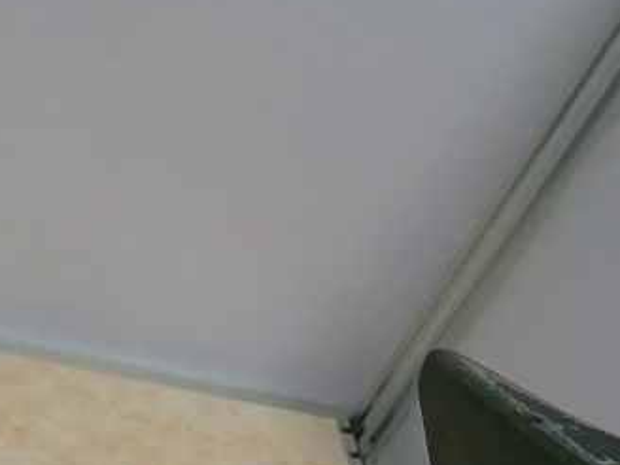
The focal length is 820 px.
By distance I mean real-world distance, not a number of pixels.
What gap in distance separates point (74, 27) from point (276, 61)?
14.4cm

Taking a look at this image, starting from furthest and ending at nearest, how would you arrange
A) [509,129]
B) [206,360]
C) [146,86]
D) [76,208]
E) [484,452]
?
1. [206,360]
2. [509,129]
3. [76,208]
4. [146,86]
5. [484,452]

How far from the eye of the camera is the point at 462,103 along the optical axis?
0.641 metres

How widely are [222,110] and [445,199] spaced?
203 millimetres

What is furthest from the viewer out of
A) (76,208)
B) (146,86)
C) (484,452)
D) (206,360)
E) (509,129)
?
(206,360)

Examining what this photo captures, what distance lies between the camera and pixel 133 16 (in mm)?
548

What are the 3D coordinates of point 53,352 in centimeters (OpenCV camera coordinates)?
(-21.6, 10.1, 66.4)

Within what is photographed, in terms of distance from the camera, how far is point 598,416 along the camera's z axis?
22.11 inches

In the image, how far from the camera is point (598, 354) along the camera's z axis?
22.69 inches

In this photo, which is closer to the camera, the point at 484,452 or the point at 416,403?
the point at 484,452

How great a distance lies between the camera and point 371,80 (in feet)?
2.014

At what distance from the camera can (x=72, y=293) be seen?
2.156 ft

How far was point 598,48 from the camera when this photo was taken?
629 millimetres

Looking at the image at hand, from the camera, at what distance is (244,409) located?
0.707m

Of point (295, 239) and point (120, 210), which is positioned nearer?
point (120, 210)

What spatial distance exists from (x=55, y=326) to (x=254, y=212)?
0.195 metres

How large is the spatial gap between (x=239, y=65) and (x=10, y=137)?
0.569 ft

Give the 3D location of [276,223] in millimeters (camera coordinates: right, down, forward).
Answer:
(-29, -7, 664)

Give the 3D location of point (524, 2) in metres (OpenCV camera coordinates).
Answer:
(0.149, -0.162, 0.608)

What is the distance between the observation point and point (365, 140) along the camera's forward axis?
641mm

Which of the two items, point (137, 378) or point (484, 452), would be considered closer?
point (484, 452)

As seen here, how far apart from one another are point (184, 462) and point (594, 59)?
1.408 feet

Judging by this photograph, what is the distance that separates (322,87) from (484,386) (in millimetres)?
501
